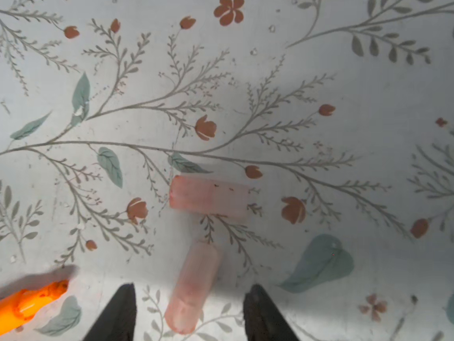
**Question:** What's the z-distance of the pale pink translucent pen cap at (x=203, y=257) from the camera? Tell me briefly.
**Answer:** About 127mm.

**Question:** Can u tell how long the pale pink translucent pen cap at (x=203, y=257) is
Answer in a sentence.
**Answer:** I'd guess 43mm.

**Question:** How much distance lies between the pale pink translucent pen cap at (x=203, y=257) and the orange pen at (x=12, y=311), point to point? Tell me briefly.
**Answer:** 97mm or so.

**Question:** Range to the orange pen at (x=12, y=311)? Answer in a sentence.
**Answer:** It's roughly 130mm from the lens.

